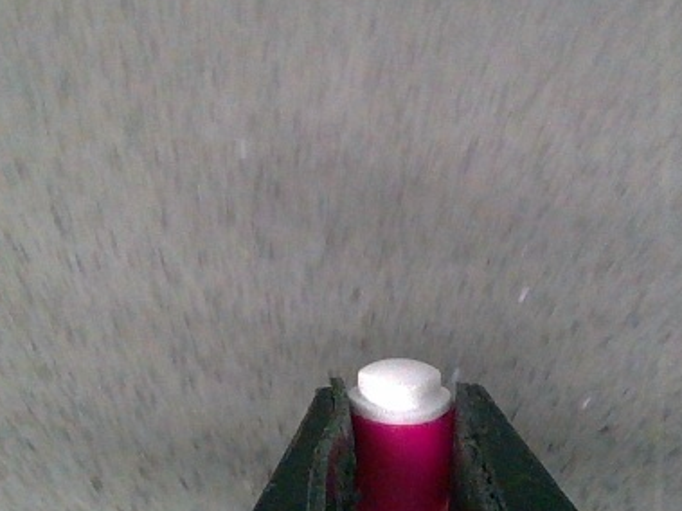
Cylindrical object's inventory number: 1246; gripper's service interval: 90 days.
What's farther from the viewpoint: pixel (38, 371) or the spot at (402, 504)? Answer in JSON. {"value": "pixel (38, 371)"}
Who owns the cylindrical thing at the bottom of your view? I can't tell from the photo who owns it.
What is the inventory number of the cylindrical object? 1246
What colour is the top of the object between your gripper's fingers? The top of the object is white.
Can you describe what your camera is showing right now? Two dark gripper fingers at the bottom of the view are on either side of a deep pink cylindrical object with a white stepped top. Behind it is a blurry, speckled grey surface, and nothing else stands out.
